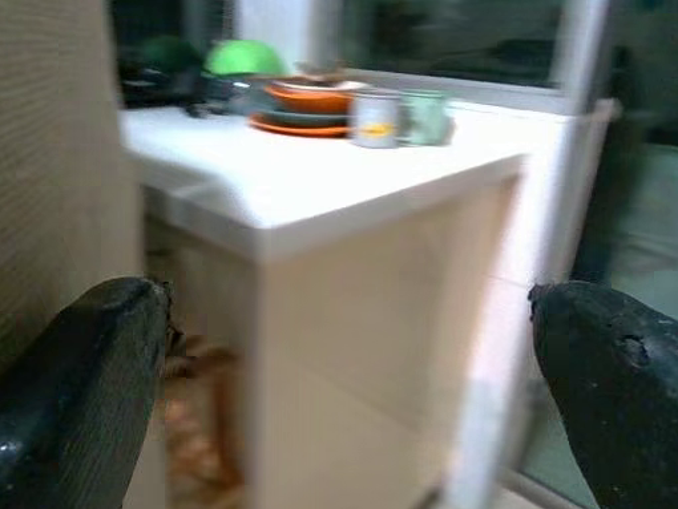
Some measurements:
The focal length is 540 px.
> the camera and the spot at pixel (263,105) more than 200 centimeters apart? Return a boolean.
false
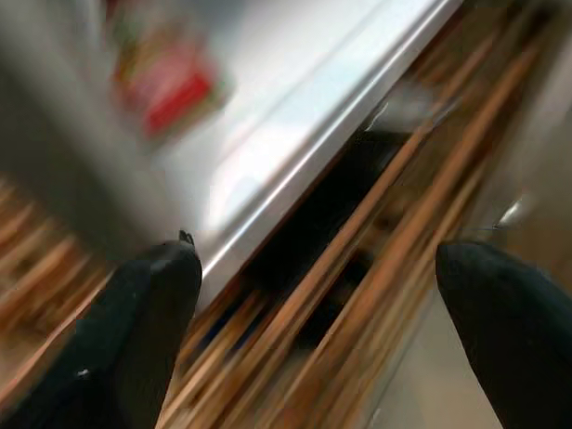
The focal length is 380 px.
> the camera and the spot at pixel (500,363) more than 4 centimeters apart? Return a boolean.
true
